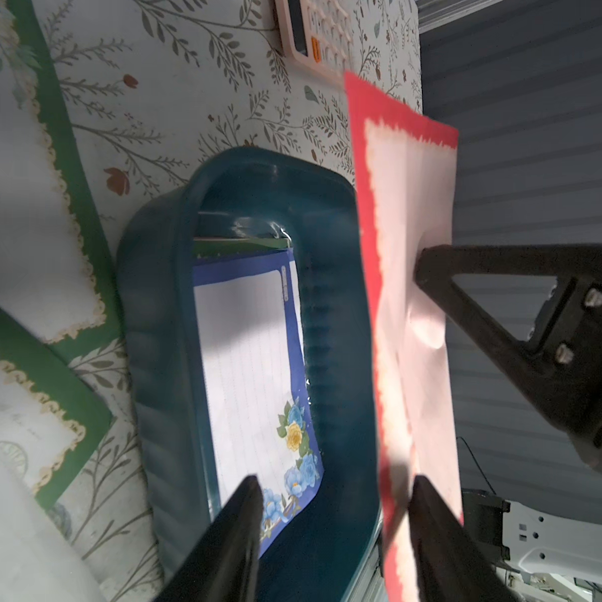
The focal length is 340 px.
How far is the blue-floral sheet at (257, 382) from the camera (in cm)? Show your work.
Actual size ≈ 16.6 cm
Opposite edges: (241, 257), (277, 534)
Size in the image = sqrt((277 - 241)^2 + (534 - 257)^2) = 279 px
Distance = focal length * actual size / size in the image = 340 * 16.6 / 279 = 20.2 cm
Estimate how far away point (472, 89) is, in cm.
64.4
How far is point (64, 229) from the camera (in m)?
0.137
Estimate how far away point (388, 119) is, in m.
0.096
